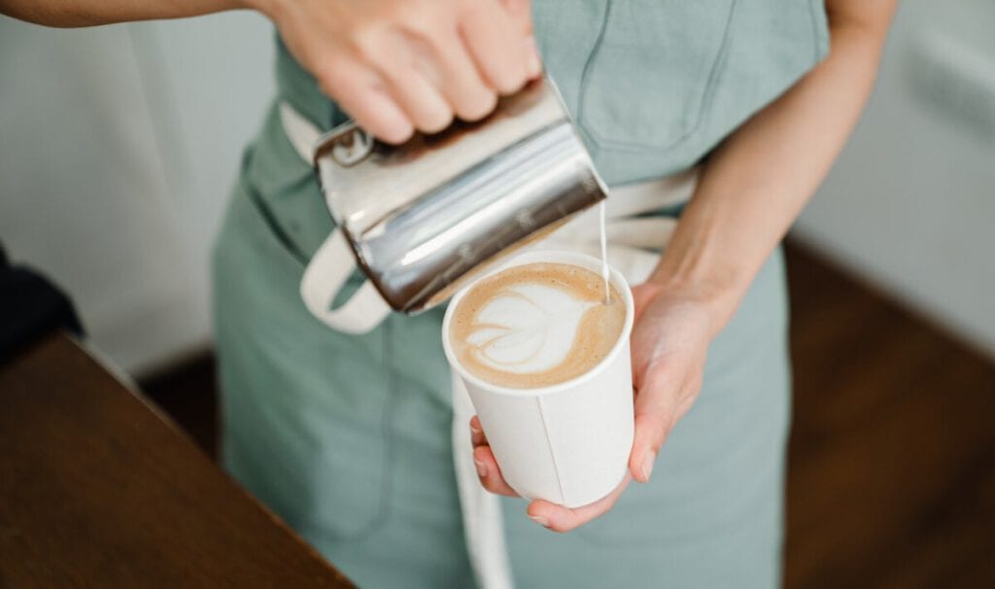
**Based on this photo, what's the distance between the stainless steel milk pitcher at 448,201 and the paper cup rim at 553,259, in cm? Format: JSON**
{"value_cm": 9.6}

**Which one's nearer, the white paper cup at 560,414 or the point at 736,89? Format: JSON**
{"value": "white paper cup at 560,414"}

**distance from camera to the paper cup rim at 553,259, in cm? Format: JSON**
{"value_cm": 65.3}

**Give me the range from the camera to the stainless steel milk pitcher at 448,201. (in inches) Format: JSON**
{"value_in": 22.4}

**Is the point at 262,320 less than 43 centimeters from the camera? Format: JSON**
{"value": false}

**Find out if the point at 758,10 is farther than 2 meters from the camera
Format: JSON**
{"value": false}

